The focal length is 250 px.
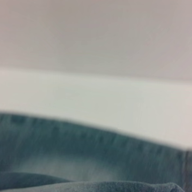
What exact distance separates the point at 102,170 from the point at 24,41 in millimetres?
281

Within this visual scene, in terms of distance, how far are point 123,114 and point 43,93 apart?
0.537ft

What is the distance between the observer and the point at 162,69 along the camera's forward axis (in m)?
0.462

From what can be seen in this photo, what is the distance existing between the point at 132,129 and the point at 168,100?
0.094m

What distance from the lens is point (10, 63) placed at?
20.69 inches

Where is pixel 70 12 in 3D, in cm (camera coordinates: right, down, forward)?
(-4.1, -13.7, 40.8)

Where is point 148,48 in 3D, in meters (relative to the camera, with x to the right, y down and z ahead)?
(0.092, -0.082, 0.434)

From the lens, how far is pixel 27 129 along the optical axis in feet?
1.358

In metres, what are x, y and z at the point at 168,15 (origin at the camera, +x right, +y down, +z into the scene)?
(0.110, -0.123, 0.384)

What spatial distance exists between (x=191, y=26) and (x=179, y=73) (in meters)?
0.098

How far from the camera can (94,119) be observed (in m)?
0.424

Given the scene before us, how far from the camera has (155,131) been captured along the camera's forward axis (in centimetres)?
39.6

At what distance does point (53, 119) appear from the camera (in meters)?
0.428

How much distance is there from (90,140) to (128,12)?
209mm

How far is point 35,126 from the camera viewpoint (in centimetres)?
41.7

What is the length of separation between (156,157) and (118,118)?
9.3 centimetres

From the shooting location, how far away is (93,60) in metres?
0.475

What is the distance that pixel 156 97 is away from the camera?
17.81 inches
